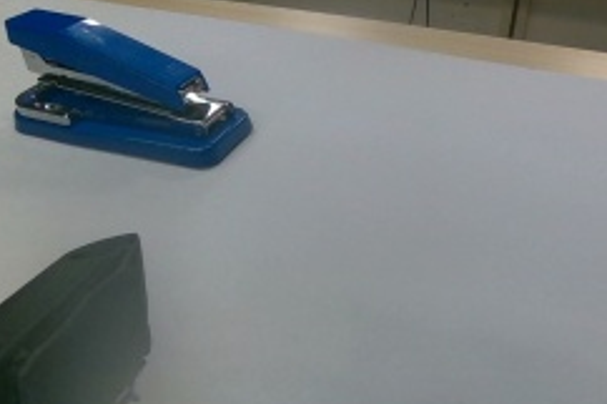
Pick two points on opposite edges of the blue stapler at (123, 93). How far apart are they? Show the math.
True size ≈ 5.7 cm
Endpoints: (113, 149), (134, 41)
Size in the image = √((134 − 113)² + (149 − 41)²) = 110 px
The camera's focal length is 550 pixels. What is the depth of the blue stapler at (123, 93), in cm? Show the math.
Distance from the camera = focal length × true size / size in the image = 550 × 5.7 / 110 = 28.5 cm
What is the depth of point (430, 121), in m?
0.307
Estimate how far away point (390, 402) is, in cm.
17.1
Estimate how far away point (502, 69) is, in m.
0.358
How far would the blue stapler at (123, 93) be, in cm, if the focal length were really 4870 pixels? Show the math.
Distance from the camera = focal length × true size / size in the image = 4870 × 5.7 / 110 = 252.4 cm
